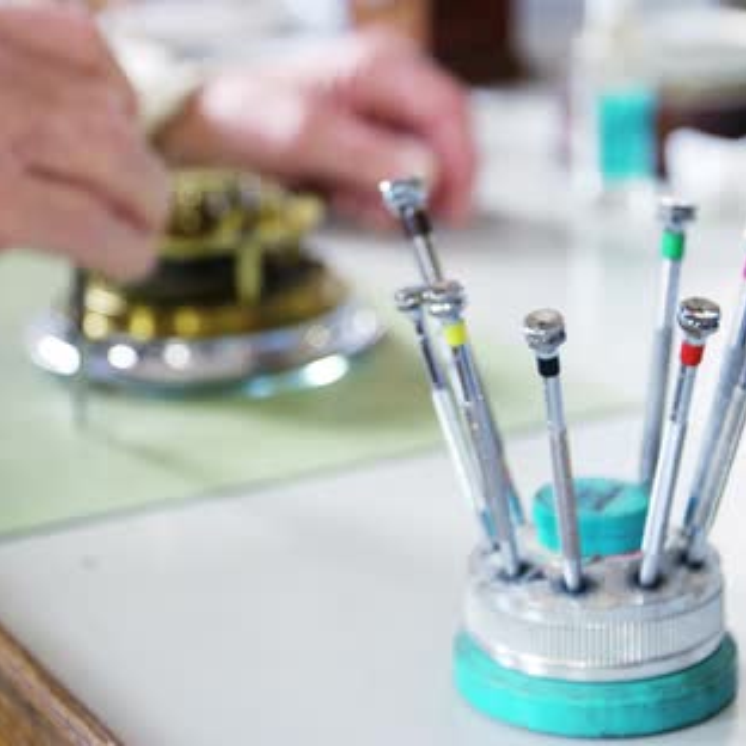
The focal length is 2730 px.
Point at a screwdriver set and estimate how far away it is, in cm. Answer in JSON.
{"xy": [596, 539], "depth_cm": 69.1}
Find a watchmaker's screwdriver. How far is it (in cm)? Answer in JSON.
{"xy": [431, 273], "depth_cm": 70.9}
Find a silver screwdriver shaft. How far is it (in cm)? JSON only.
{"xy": [735, 352], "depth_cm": 67.5}
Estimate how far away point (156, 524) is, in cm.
85.2
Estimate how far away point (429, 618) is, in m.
0.762
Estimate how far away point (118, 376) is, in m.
0.999
